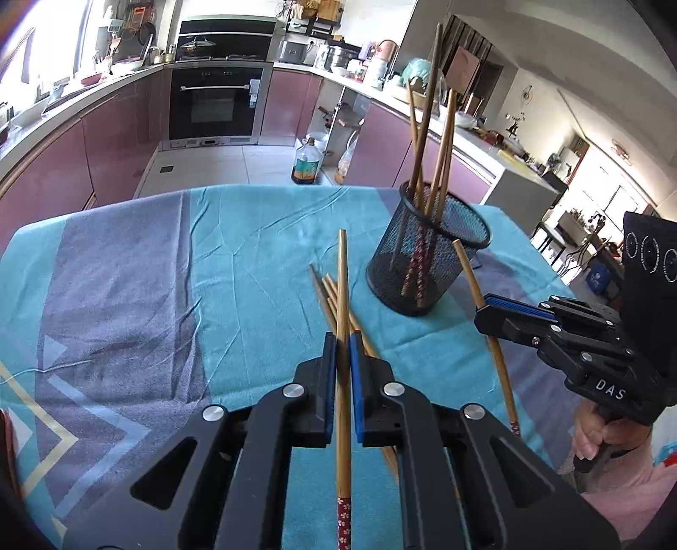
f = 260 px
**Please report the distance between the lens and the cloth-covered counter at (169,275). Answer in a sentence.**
In camera coordinates, the cloth-covered counter at (169,275) has a depth of 190 mm.

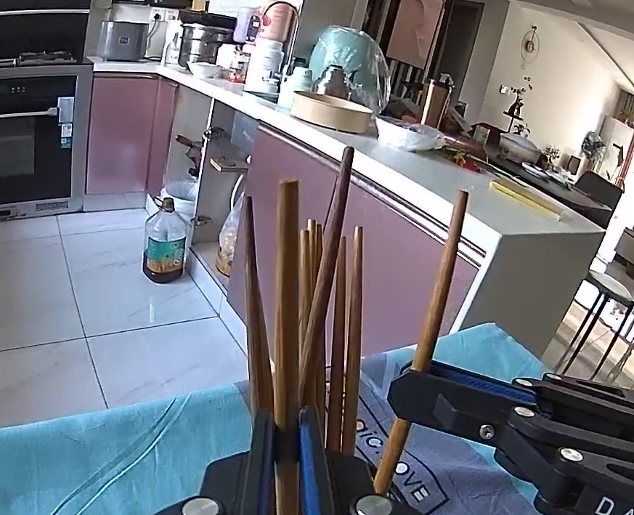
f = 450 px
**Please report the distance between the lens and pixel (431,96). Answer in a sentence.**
In camera coordinates, pixel (431,96) has a depth of 1253 mm.

